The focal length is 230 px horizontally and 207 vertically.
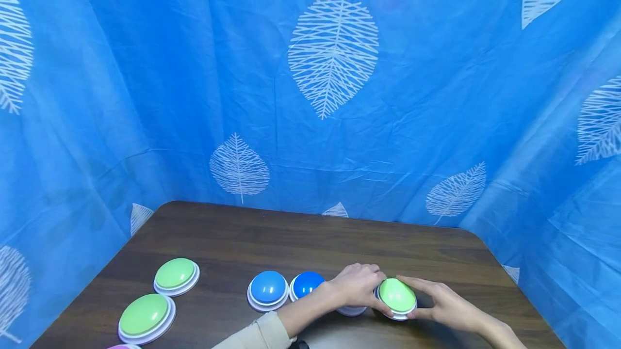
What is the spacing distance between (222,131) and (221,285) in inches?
15.30

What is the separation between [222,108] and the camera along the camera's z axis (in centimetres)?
50.1

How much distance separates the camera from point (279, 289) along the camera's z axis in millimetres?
481

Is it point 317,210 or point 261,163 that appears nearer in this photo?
point 261,163

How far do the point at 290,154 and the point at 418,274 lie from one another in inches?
18.52

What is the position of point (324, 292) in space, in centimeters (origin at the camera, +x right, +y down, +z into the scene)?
(3.0, 23.5, 41.0)

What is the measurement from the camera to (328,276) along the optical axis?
52.9 centimetres

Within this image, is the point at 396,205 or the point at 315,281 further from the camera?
the point at 396,205

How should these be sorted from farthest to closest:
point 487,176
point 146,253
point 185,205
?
point 185,205 → point 487,176 → point 146,253

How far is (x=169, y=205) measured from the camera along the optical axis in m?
0.697

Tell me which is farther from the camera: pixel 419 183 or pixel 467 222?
pixel 467 222

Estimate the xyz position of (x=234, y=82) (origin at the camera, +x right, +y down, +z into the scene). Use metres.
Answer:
(-0.150, -0.210, 0.461)

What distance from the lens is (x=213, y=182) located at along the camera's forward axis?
2.149 ft

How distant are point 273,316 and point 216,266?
23.3 cm

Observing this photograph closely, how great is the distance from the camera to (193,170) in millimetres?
623

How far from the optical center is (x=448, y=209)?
69.0cm

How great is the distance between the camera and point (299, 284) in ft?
1.622

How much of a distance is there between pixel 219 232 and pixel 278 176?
0.229m

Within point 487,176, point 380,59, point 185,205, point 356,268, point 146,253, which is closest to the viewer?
point 380,59

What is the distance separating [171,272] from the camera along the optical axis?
47.5cm

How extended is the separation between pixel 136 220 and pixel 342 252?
540mm

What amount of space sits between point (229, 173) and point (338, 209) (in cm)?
34.6

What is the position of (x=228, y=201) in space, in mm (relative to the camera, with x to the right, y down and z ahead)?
(-250, 93, 708)
